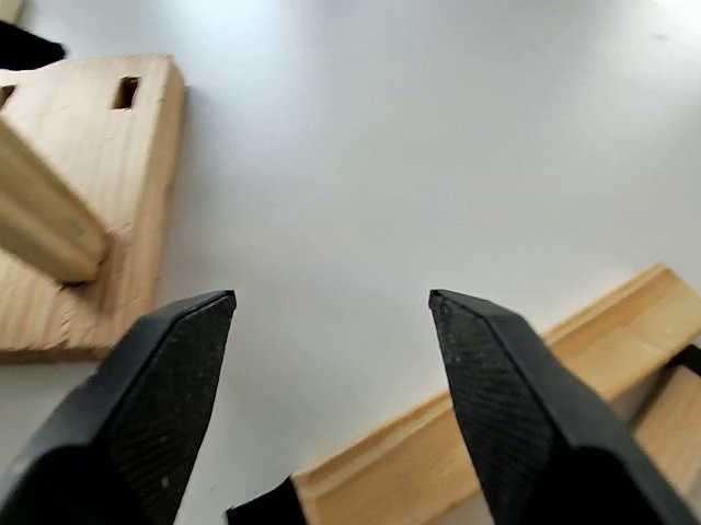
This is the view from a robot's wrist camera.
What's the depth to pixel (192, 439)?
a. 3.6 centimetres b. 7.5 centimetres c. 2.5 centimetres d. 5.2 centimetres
b. 7.5 centimetres
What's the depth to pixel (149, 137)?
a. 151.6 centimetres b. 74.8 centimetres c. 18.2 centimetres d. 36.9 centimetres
c. 18.2 centimetres
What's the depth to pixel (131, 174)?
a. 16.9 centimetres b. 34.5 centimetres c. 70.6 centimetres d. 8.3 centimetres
a. 16.9 centimetres
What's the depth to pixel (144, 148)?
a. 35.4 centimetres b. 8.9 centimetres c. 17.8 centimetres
c. 17.8 centimetres
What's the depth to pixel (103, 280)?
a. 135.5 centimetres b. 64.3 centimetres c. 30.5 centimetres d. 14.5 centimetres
d. 14.5 centimetres
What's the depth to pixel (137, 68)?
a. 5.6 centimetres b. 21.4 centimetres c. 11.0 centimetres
b. 21.4 centimetres
